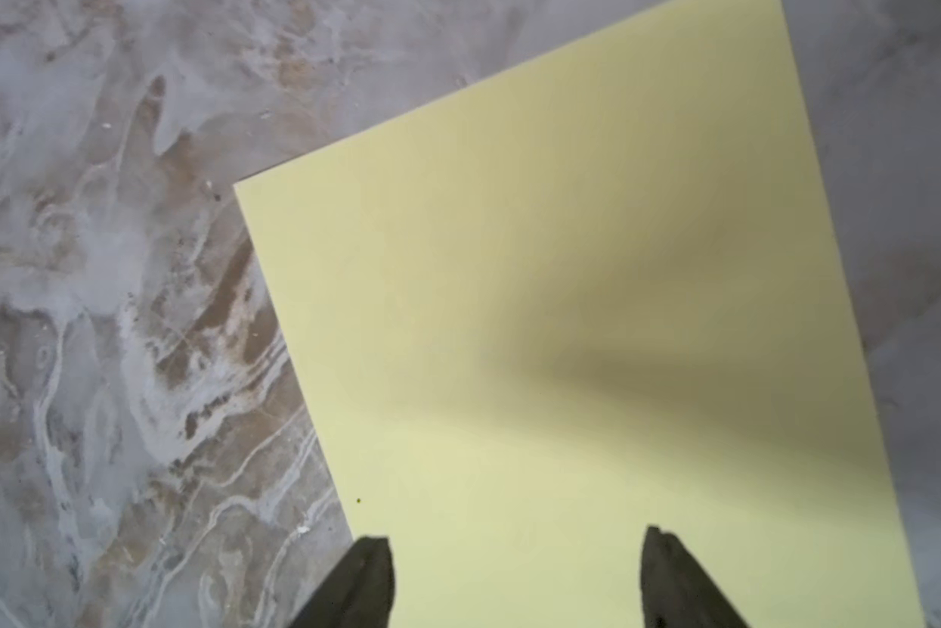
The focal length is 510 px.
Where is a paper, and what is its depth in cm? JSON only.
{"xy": [572, 290], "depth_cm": 12.6}
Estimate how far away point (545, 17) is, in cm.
11.8
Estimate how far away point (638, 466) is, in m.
0.129
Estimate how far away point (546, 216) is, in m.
0.125
